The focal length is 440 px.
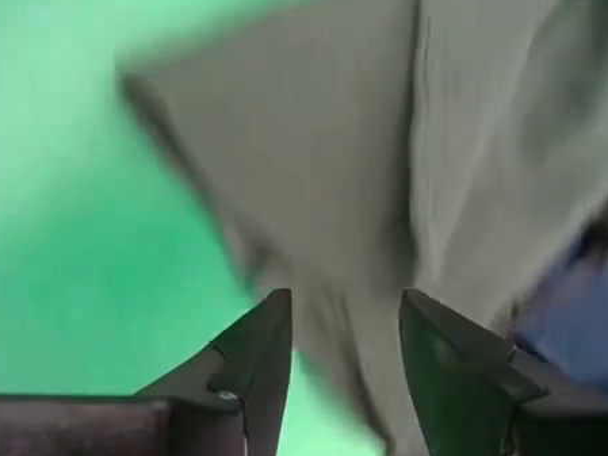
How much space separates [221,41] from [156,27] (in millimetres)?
26

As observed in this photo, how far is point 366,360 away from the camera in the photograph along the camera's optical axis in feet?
0.74

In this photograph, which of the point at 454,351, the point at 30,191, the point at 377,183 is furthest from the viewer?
the point at 377,183

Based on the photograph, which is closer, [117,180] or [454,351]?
[454,351]

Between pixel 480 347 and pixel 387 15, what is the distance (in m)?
0.19

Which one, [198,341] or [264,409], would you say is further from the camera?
[198,341]

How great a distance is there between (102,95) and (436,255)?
18.0 cm

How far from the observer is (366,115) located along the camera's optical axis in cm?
21.7

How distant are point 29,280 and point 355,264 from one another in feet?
0.47

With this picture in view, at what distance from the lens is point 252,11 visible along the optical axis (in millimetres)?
191

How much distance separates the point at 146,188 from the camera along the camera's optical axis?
0.574ft

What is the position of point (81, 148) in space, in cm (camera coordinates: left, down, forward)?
(8.4, -3.0, 16.3)

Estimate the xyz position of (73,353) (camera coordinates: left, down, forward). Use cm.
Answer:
(9.0, 4.9, 16.7)

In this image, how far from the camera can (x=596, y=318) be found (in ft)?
1.88

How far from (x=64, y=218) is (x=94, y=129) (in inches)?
1.40

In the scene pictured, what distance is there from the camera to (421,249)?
0.24m

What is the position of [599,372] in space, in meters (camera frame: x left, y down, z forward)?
(-0.396, 0.195, 0.592)

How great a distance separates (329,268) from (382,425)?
3.71 inches

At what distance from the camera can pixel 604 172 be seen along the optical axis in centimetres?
27.2

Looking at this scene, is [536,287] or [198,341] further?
[536,287]

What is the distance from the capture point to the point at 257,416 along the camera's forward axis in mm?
69

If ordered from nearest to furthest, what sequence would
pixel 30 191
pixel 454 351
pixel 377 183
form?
pixel 454 351
pixel 30 191
pixel 377 183

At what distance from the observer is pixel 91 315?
0.553 feet
